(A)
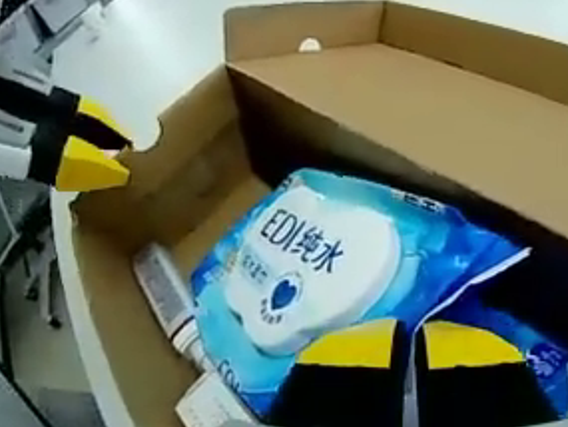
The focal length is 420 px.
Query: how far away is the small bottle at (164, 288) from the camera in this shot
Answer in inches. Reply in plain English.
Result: It's 10.4 inches away.
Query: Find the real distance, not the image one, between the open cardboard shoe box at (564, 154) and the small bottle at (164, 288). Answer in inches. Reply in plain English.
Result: I get 9.5 inches.
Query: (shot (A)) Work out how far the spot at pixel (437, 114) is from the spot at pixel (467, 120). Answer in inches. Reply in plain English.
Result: I'd say 0.6 inches.
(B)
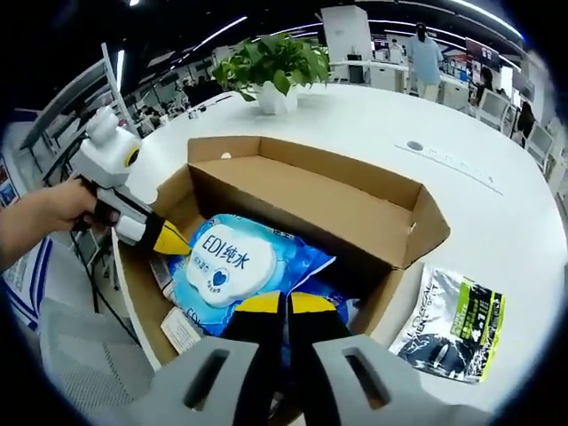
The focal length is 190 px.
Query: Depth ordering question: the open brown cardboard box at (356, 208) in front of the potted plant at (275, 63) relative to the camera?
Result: yes
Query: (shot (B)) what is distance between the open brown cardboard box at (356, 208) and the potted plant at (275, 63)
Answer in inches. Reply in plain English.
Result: Best guess: 19.1 inches.
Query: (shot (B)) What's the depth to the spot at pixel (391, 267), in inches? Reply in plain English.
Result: Its depth is about 3.9 inches.
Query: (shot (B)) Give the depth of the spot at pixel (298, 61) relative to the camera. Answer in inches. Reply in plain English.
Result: 16.6 inches or so.
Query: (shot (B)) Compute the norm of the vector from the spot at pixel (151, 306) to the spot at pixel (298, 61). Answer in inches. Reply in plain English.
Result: It's about 24.7 inches.
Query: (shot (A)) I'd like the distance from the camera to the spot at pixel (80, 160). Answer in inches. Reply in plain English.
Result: Depth: 9.0 inches.
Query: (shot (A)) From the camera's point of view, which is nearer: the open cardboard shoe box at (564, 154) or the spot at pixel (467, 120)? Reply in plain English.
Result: Should be the open cardboard shoe box at (564, 154).
